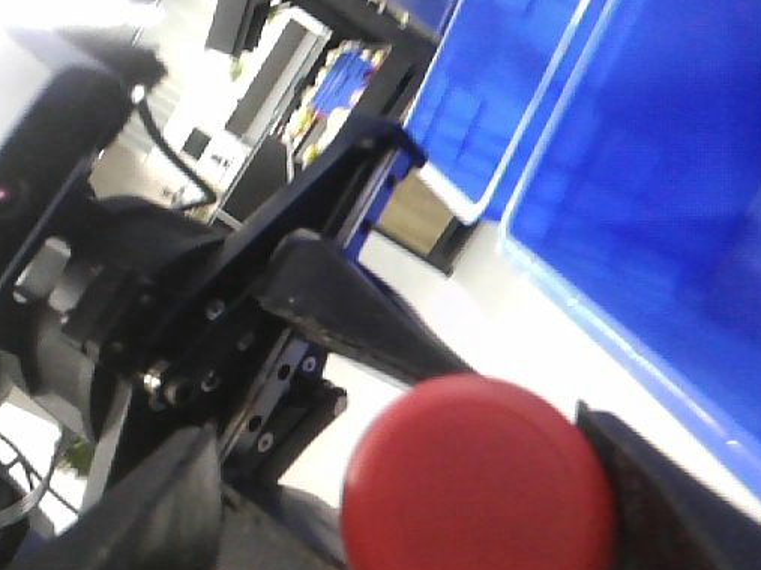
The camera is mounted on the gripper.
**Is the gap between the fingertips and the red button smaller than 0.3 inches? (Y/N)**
N.

